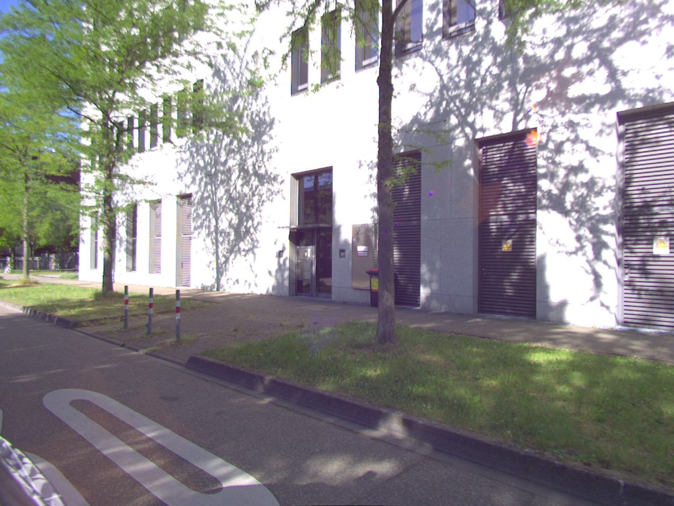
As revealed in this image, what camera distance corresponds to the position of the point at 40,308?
13473 millimetres

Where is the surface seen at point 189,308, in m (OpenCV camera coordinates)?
(-4.61, 1.67, 13.33)

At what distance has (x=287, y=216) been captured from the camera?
49.0 ft

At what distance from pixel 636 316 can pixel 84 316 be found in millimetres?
13189

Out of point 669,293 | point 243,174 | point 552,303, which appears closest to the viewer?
point 669,293

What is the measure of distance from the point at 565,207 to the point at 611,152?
1.31m

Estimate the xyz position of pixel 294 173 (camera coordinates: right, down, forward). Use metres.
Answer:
(-1.48, -2.71, 14.71)

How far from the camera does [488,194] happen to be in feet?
33.5

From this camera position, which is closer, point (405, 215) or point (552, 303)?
point (552, 303)

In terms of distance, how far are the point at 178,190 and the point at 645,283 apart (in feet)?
61.6

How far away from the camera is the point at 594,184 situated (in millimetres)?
8416

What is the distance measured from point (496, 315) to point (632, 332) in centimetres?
275

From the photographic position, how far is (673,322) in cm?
765

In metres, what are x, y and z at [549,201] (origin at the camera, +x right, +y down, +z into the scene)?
(4.60, -1.09, 8.97)

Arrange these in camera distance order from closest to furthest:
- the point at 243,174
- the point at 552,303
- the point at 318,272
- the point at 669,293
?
the point at 669,293
the point at 552,303
the point at 318,272
the point at 243,174

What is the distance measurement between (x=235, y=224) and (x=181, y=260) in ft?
17.4

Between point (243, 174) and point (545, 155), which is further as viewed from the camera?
point (243, 174)

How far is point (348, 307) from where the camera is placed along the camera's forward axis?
12.7 metres

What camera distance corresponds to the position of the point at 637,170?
8127 mm

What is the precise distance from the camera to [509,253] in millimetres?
9767

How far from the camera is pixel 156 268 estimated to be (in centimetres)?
2258

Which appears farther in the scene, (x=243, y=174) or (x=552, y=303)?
(x=243, y=174)

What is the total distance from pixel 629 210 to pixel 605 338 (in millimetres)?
2623
